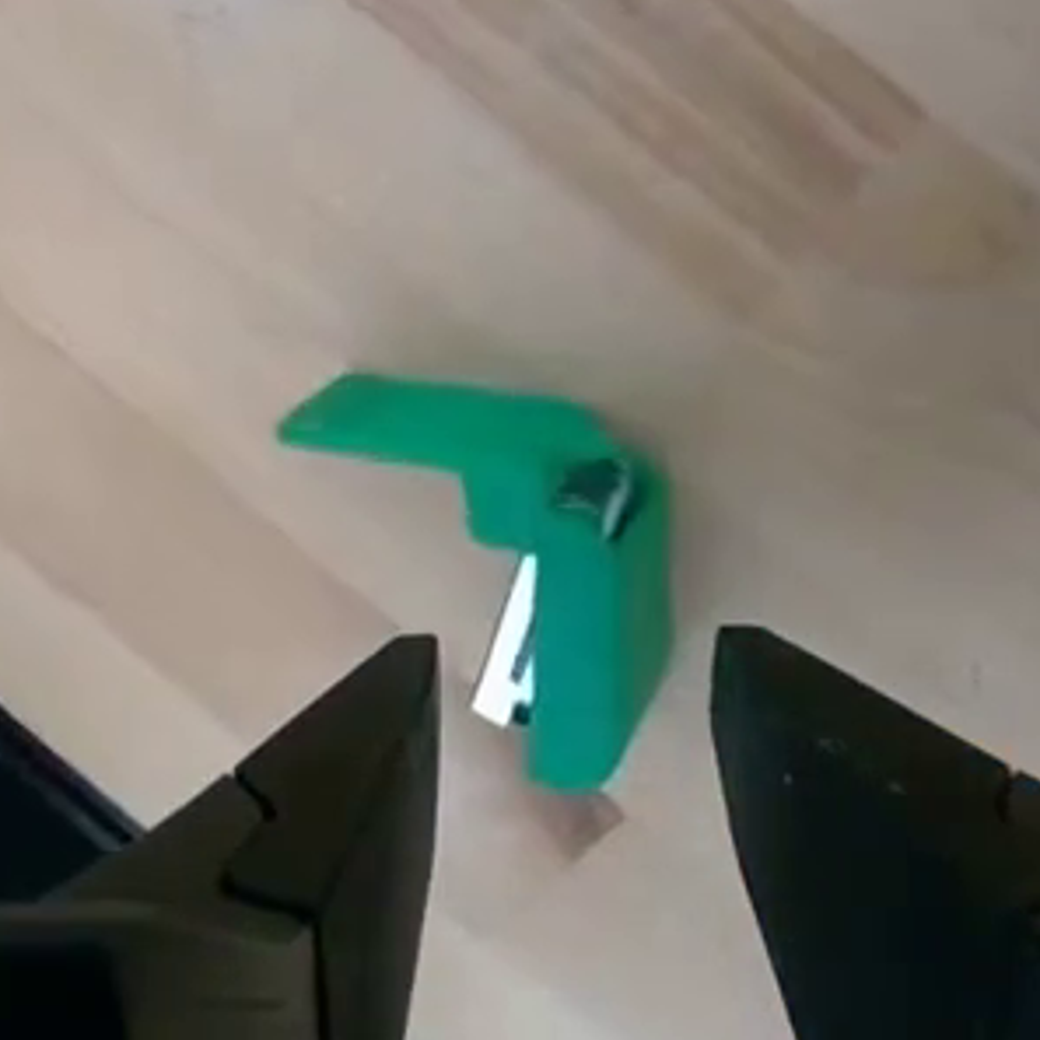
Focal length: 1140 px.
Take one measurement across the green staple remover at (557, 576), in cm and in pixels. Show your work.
Physical size ≈ 4.6 cm
Opposite edges: (416, 382), (647, 699)
Apparent size = √((647 − 416)² + (699 − 382)²) = 392 px
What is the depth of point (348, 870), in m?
0.06
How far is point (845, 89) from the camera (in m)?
0.10
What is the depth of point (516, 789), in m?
0.17
